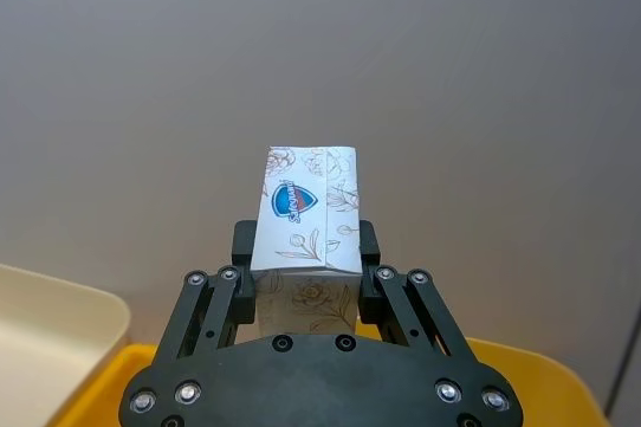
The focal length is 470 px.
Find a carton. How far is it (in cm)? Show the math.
Position in the image: (310, 199)
Opposite edges: (255, 241), (359, 237)
Span in the image = sqrt((359 - 255)^2 + (241 - 237)^2) = 104 px
Actual span ≈ 3.4 cm
Depth = focal length * actual span / span in the image = 470 * 3.4 / 104 = 15.4 cm
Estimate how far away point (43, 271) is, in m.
0.500
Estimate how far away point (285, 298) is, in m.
0.153
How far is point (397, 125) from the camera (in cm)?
35.7
